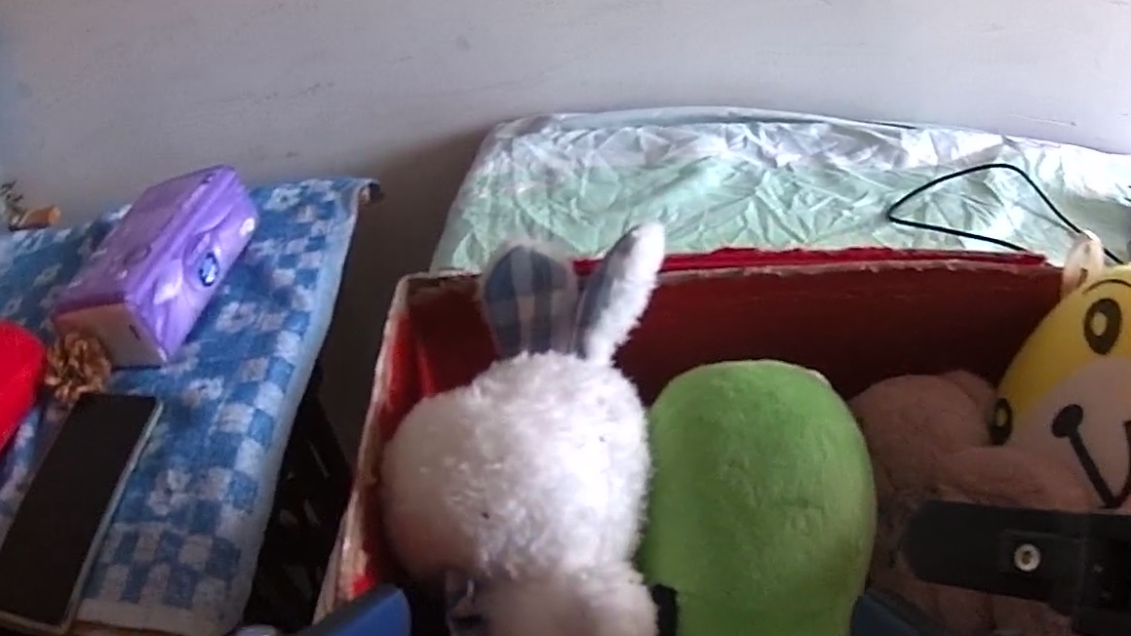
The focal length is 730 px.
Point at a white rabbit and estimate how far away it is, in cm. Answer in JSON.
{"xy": [535, 491], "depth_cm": 15.9}
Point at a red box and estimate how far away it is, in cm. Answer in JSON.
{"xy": [811, 314], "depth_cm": 24.7}
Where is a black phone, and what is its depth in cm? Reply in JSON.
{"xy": [70, 511], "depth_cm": 31.8}
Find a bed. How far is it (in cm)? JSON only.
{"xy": [762, 187], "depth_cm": 52.1}
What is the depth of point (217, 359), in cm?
41.0
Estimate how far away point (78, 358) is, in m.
0.376
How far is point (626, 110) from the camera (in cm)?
59.8
